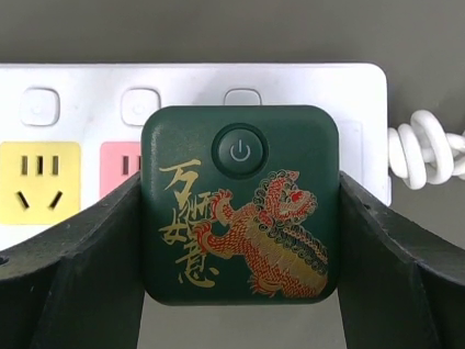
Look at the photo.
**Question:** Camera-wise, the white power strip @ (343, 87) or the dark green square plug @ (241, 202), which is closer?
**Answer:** Should be the dark green square plug.

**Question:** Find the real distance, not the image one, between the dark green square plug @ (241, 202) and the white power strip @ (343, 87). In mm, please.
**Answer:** Around 78 millimetres.

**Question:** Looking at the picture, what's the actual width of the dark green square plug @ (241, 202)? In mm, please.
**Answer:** It measures about 54 millimetres.

